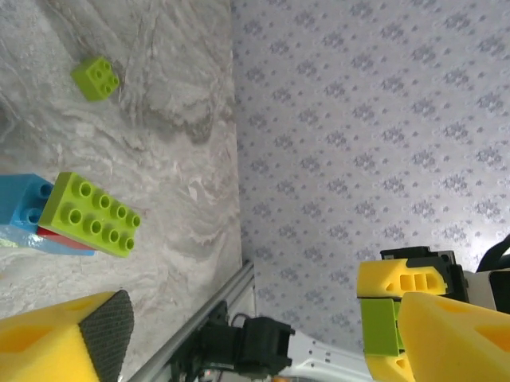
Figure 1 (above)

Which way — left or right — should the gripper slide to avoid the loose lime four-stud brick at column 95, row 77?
right
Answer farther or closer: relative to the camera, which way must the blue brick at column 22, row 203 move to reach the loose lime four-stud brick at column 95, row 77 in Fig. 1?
farther
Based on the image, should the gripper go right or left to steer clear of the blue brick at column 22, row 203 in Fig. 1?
right
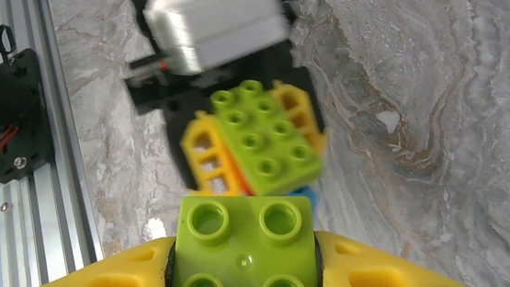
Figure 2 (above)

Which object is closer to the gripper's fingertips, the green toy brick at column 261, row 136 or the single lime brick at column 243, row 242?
single lime brick
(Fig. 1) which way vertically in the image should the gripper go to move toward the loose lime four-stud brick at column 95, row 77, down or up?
up
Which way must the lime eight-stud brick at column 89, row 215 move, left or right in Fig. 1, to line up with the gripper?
right
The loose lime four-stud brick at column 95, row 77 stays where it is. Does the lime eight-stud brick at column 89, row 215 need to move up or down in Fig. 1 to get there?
up
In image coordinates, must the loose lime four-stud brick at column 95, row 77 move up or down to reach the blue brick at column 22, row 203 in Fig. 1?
down
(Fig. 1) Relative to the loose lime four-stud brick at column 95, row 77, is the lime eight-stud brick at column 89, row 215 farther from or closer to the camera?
closer
